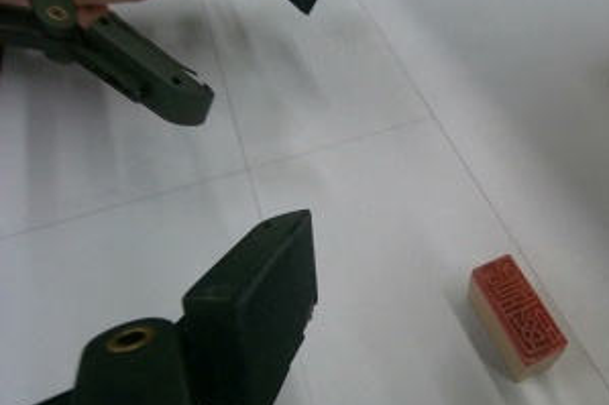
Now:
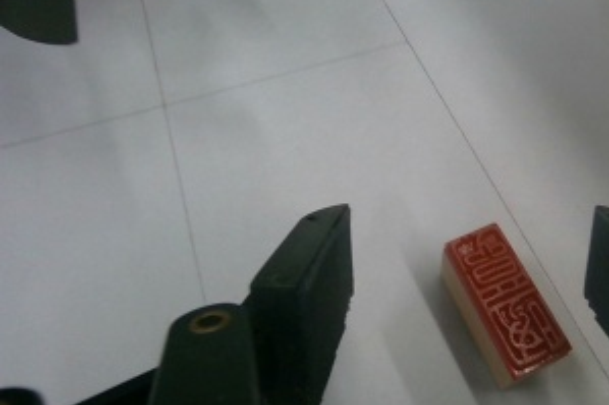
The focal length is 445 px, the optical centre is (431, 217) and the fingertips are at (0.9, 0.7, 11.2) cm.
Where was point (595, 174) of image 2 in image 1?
[585, 218]
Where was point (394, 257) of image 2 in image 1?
[429, 282]
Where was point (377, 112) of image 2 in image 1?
[412, 172]
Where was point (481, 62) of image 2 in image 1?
[492, 131]
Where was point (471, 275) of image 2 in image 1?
[492, 291]
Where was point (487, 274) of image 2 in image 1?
[504, 290]
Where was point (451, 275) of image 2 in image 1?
[476, 292]
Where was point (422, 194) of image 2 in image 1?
[450, 234]
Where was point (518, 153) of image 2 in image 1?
[524, 202]
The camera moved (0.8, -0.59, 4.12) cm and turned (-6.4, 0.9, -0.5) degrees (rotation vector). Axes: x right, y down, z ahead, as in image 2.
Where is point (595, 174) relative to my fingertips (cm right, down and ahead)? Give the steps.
Match in image 1: (585, 218)
Lens distortion: small
With the camera's turn undone = (585, 218) rotated by (6.4, -0.9, 0.5) degrees = (578, 170)
Disparity in x = 578 - 595 = -17 px
Pixels from centre = 578 - 431 = 147 px
Depth = (focal length * move right - pixels from centre * move ahead) / disparity = (445 * 0.8 - 147 * 4.12) / (-17) = (356 - 605.64) / (-17) = -249.64 / (-17) = 14.7 cm
Right of the camera = (x - centre x) * depth / focal length = (595 - 431) * 14.7 / 445 = 5.4 cm
Down from the camera = (y - centre y) * depth / focal length = (174 - 217) * 14.7 / 445 = -1.4 cm
Offset = (right, down, depth) - fingertips = (5.4, -1.4, 14.7) - (0.9, 0.7, 11.2) = (4.5, -2.1, 3.5) cm
If I closed now, would that point be between the fingertips? no
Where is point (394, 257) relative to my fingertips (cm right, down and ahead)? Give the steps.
Match in image 1: (429, 282)
Lens distortion: small
With the camera's turn undone = (429, 282) rotated by (6.4, -0.9, 0.5) degrees = (422, 232)
Disparity in x = 422 - 394 = 28 px
Pixels from centre = 422 - 431 = -9 px
Depth = (focal length * move right - pixels from centre * move ahead) / disparity = (445 * 0.8 - (-9) * 4.12) / 28 = (356 - (-37.08)) / 28 = 393.08 / 28 = 14.0 cm
Right of the camera = (x - centre x) * depth / focal length = (394 - 431) * 14.0 / 445 = -1.2 cm
Down from the camera = (y - centre y) * depth / focal length = (257 - 217) * 14.0 / 445 = 1.3 cm
Offset = (right, down, depth) - fingertips = (-1.2, 1.3, 14.0) - (0.9, 0.7, 11.2) = (-2.1, 0.6, 2.8) cm
If I closed now, would that point be between the fingertips? no
